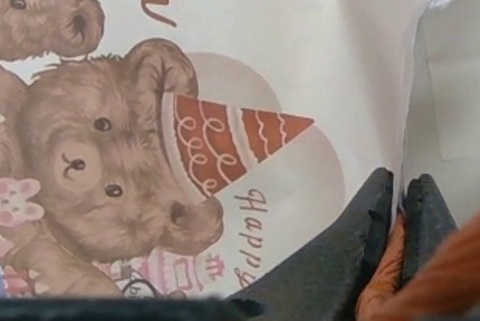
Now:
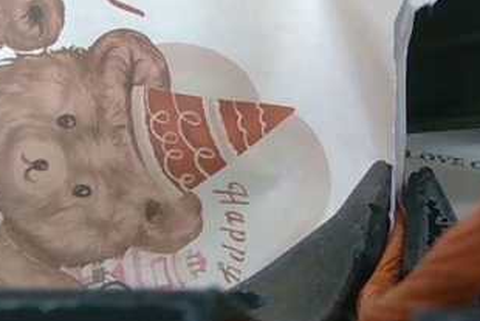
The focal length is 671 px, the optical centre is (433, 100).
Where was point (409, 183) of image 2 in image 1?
on the gripper
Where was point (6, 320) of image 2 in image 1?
on the gripper
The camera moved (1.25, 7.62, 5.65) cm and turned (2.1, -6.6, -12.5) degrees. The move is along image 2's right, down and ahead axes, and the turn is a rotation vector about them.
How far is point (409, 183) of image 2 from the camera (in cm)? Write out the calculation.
Same point in image 1: it moves with the camera, so can't triangulate
Depth ~ 13.2 cm
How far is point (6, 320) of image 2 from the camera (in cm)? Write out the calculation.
Same point in image 1: it moves with the camera, so can't triangulate
Depth ~ 3.4 cm
